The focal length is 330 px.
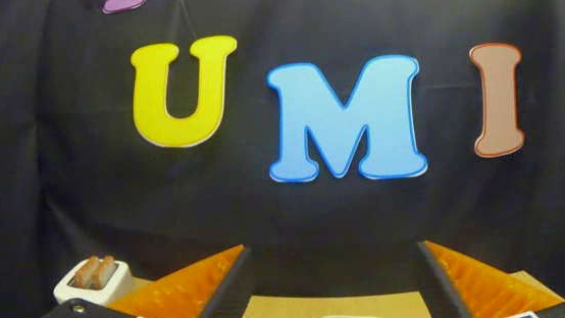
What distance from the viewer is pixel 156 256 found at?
0.615m

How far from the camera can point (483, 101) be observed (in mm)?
489

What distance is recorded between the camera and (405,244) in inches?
21.05

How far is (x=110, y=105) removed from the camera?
1.969ft

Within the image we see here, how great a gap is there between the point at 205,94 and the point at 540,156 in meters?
0.623

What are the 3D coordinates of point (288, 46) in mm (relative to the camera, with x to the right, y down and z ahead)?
(6, -217, 536)

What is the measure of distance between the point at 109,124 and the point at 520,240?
2.746 feet

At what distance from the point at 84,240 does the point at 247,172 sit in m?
0.449

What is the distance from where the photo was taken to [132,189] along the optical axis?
608 millimetres

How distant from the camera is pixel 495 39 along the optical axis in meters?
0.472

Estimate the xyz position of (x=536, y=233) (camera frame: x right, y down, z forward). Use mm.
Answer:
(473, 187, 493)

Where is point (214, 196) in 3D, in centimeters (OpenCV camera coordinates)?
(-12.0, 7.7, 58.1)

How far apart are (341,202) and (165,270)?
1.262ft

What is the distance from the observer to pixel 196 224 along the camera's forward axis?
592 mm

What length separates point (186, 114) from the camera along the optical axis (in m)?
0.579

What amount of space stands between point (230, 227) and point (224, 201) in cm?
5.6

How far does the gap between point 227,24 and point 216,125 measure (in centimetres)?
20.8

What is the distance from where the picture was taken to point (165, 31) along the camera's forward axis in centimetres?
56.9
